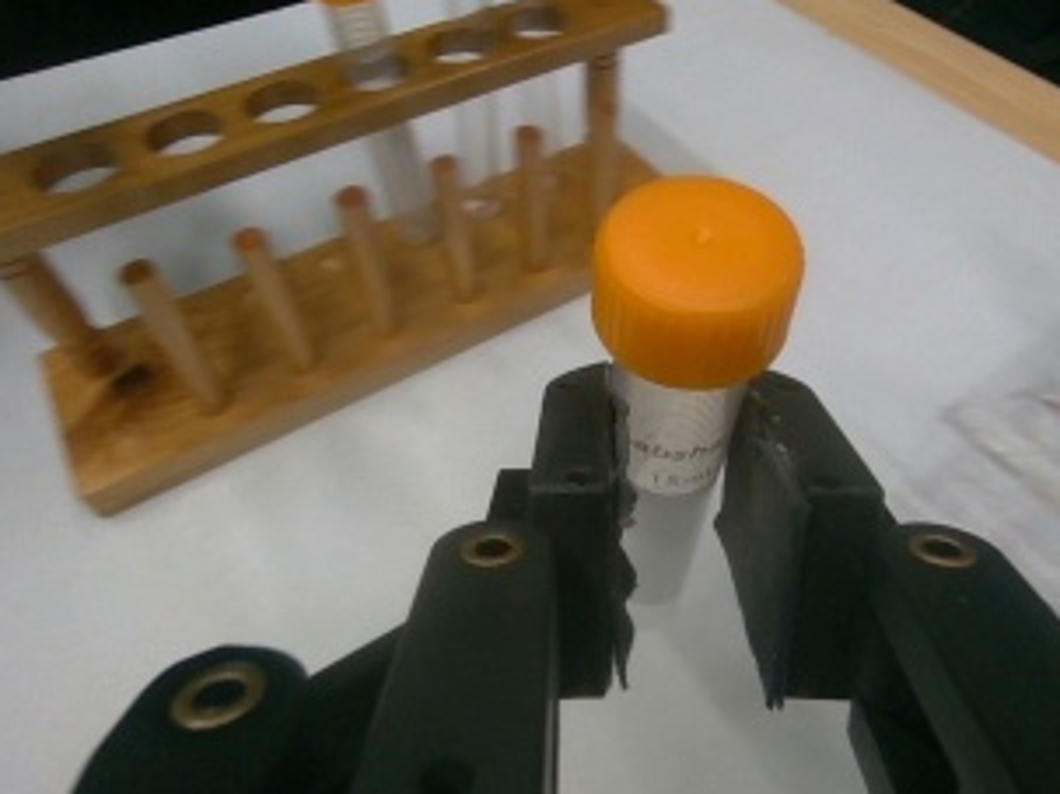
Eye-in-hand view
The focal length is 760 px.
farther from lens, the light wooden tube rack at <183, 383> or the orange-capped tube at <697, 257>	light wooden tube rack
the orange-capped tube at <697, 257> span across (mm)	16
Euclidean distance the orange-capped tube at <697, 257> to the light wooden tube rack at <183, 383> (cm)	22
